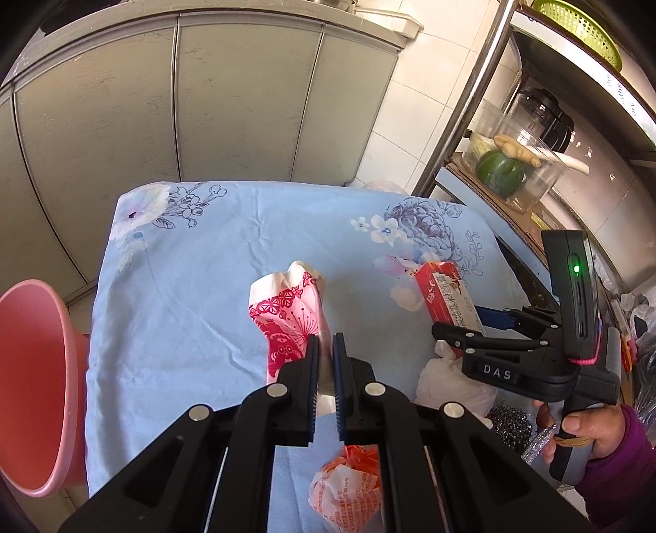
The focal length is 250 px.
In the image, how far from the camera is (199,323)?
0.175m

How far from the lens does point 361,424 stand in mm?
67

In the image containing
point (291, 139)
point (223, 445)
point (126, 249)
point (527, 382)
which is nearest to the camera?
point (223, 445)

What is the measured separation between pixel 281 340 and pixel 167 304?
0.365 feet

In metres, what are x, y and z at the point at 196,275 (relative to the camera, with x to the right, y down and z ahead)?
(-0.112, -0.003, 0.198)

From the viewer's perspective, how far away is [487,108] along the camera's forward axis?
313 millimetres

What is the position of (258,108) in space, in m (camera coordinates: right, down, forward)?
(-0.185, -0.463, 0.560)

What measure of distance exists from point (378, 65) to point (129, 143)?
2.696 feet

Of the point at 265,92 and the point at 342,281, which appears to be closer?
the point at 342,281

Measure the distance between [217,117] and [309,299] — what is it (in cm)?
62.0

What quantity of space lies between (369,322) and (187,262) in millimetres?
170

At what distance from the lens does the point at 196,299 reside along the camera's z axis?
0.609ft

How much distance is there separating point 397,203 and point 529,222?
33.0 centimetres

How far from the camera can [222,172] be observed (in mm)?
651

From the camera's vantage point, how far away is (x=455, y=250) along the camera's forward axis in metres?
0.308

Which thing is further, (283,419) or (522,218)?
(522,218)

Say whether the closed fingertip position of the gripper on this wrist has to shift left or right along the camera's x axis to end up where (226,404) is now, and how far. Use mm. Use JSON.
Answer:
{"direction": "left", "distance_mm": 67}

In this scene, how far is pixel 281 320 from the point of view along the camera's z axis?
0.136 m

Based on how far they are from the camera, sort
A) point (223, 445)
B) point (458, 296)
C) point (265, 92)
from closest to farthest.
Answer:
point (223, 445) → point (458, 296) → point (265, 92)

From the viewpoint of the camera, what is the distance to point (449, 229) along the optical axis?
1.077ft

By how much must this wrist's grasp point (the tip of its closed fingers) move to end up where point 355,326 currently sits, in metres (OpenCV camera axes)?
(0.025, 0.006, 0.078)

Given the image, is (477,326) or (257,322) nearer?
(257,322)

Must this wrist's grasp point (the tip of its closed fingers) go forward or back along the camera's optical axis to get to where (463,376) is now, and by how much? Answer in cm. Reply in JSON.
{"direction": "forward", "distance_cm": 2.2}

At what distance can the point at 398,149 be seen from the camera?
893mm

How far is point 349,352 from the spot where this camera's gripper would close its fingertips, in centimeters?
6.9

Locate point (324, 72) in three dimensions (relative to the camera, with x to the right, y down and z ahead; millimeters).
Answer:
(-6, -620, 574)

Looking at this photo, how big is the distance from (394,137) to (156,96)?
0.850 m
